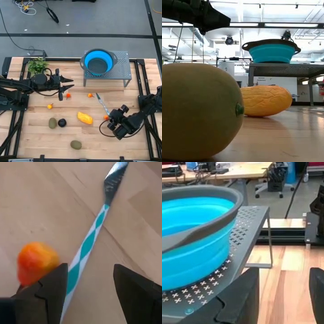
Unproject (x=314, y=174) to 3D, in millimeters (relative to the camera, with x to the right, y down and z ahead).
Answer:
(1321, -1252, 4186)

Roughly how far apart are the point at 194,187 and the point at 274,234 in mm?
354

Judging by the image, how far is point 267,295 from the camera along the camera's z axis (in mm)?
480

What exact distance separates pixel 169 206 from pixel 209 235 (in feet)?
0.556

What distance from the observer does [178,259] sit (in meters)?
0.237

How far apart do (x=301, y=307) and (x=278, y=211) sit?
2.687m

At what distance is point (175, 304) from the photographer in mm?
261

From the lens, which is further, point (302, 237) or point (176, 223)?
point (302, 237)

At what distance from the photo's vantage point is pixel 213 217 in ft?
1.165

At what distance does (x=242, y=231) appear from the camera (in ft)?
1.317

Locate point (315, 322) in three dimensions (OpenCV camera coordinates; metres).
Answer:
(0.127, 0.138, 0.400)

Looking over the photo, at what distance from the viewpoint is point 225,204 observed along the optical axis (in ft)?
1.107

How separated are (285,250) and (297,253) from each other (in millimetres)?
37

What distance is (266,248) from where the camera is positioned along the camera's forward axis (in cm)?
64.6

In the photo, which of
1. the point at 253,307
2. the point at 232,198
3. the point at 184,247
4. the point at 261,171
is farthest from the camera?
the point at 261,171

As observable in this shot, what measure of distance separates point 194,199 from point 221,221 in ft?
0.500

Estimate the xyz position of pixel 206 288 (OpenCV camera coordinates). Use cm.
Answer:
(-4.1, 5.3, 27.7)

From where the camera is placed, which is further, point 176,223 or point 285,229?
point 285,229

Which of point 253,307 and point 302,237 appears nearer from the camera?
point 253,307

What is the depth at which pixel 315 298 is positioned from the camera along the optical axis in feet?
0.307

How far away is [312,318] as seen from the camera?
408 millimetres

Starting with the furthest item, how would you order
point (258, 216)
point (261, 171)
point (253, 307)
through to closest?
1. point (261, 171)
2. point (258, 216)
3. point (253, 307)

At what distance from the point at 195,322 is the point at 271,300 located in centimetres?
42.1
